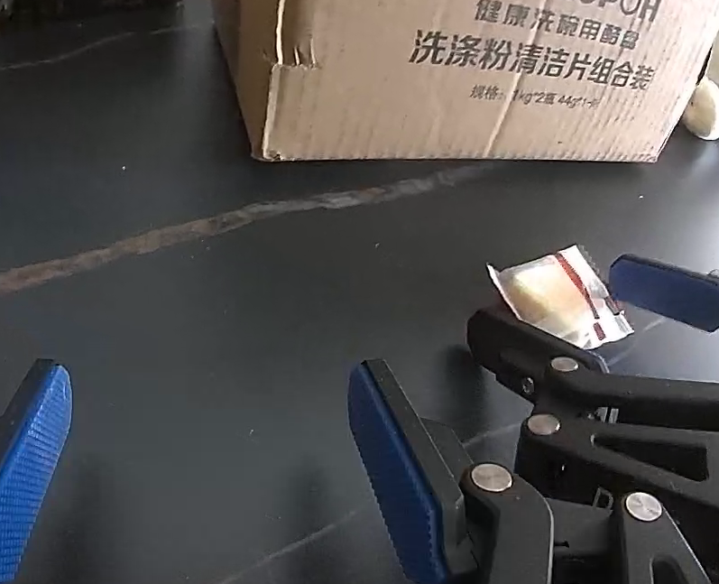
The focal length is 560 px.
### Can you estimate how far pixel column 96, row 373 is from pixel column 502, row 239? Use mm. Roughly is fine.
160

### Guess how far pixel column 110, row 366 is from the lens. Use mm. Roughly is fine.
148

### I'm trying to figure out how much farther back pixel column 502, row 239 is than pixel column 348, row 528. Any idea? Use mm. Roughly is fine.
83

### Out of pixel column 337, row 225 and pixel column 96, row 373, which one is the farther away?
pixel column 337, row 225

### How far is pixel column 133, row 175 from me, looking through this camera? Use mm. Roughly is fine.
196

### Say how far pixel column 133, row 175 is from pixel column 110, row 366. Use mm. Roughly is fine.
84

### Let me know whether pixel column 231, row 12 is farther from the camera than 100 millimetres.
Yep.

